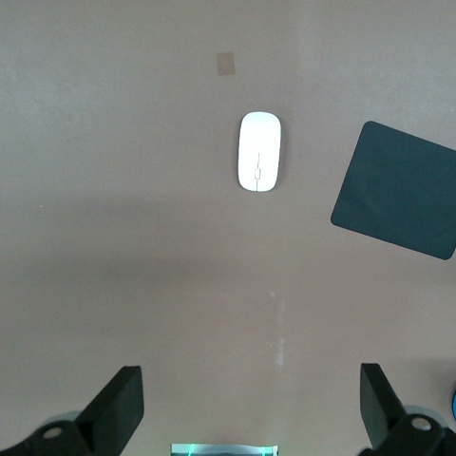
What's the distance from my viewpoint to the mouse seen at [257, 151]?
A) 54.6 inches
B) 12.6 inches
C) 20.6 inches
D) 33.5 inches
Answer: C)
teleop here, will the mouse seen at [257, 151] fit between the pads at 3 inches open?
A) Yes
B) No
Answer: A)
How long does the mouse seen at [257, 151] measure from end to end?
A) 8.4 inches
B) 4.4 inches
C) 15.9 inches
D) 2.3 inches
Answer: B)
